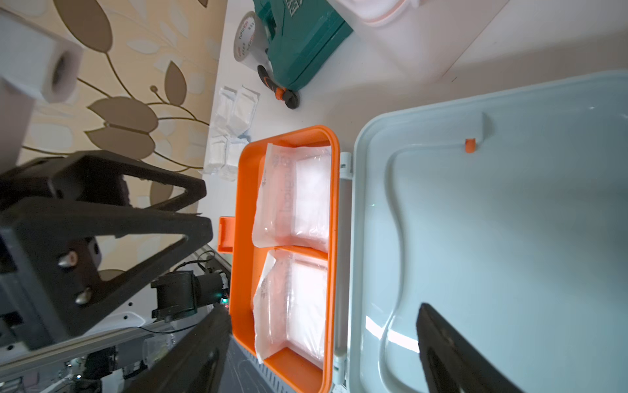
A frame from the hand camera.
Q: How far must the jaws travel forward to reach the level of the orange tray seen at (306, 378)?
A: around 4.7 cm
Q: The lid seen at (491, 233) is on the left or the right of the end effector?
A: right
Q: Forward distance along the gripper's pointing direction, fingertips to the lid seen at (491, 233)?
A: around 5.2 cm
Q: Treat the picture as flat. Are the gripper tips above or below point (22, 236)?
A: below
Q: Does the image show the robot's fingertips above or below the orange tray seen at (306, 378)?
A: above
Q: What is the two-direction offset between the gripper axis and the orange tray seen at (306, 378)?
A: 1.2 cm left, 14.4 cm down
